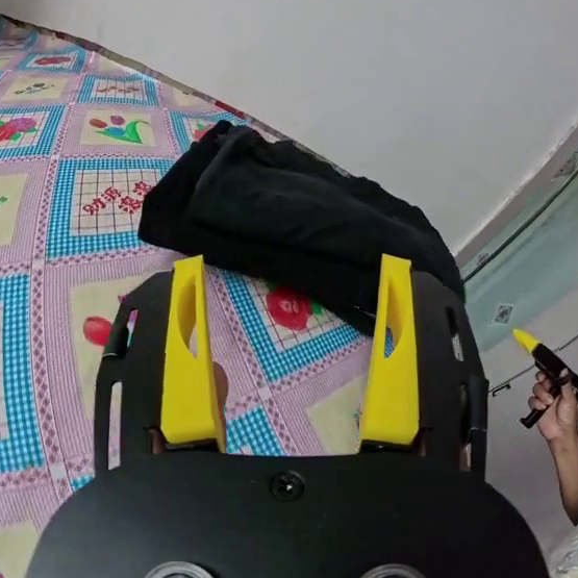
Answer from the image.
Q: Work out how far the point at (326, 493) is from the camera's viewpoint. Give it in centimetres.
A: 5 centimetres
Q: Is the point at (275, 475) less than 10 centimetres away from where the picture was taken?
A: yes
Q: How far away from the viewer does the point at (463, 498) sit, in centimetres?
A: 4 centimetres
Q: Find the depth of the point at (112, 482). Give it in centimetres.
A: 5 centimetres
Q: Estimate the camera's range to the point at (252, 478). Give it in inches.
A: 2 inches
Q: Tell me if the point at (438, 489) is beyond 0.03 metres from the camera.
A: yes
